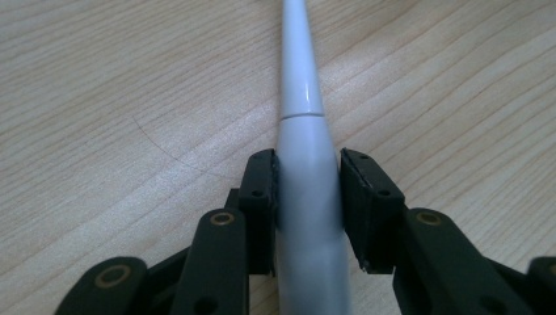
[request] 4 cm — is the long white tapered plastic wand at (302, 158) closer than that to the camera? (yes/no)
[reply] No.
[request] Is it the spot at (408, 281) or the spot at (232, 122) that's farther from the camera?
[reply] The spot at (232, 122).
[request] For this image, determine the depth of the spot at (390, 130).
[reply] Approx. 11.7 cm.
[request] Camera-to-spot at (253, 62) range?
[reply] Approx. 11.5 cm.
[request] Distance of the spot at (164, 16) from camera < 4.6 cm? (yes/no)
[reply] No.
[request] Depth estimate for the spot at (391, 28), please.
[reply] Approx. 12.0 cm.
